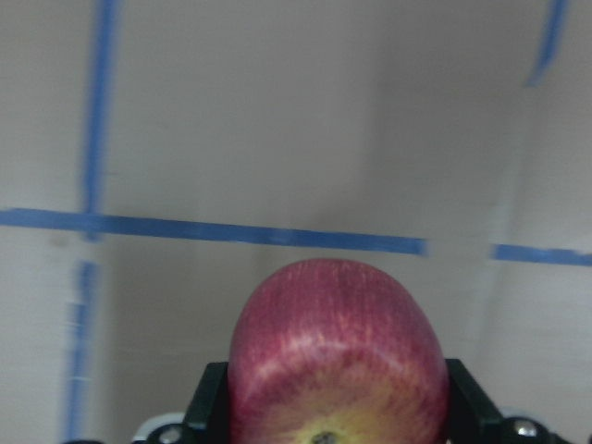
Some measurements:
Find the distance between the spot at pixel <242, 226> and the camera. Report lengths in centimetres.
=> 25 centimeters.
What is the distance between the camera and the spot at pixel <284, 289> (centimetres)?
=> 15 centimeters.
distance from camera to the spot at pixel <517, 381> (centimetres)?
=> 29 centimeters.
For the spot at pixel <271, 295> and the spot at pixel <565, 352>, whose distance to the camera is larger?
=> The spot at pixel <565, 352>.
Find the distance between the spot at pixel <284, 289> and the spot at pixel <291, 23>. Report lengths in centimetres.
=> 15 centimeters.
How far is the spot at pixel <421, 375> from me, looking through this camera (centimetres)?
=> 13 centimeters.
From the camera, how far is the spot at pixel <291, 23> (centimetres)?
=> 23 centimeters.
